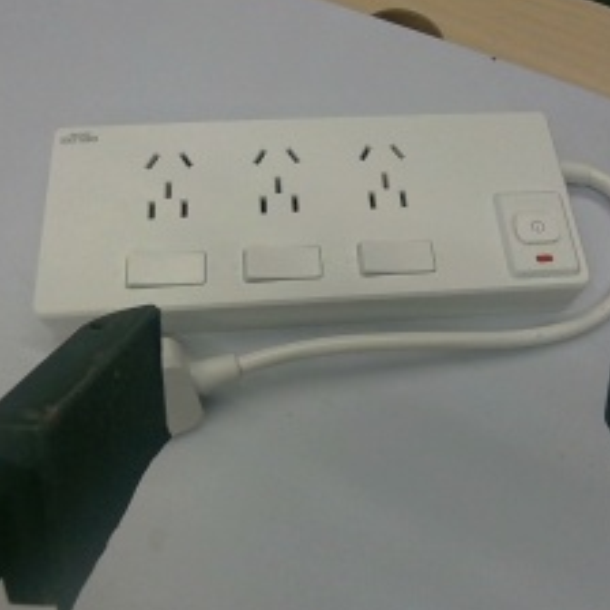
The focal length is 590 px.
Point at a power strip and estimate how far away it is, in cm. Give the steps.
Position in the image: (241, 224)
Edge pixels: (44, 231), (569, 211)
Size in pixels = sqrt((569 - 44)^2 + (231 - 211)^2) = 525 px
Actual size: about 20.8 cm
Depth = focal length * actual size / size in pixels = 590 * 20.8 / 525 = 23.4 cm
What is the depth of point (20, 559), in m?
0.067
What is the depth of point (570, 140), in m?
0.287
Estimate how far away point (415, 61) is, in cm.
30.3
